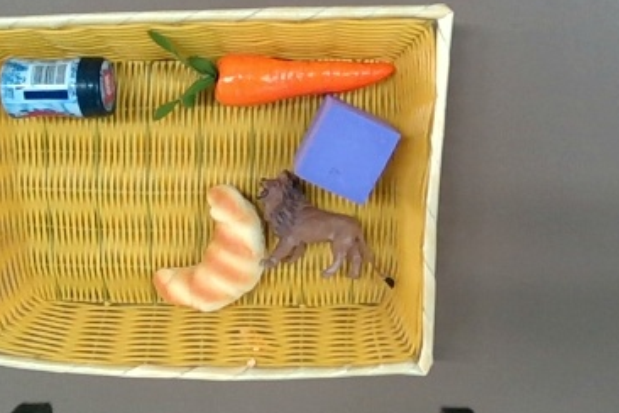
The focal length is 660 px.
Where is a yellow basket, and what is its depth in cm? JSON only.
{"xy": [68, 207], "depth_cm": 57.3}
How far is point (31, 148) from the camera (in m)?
0.561
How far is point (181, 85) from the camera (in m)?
0.545
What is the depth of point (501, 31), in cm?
52.9
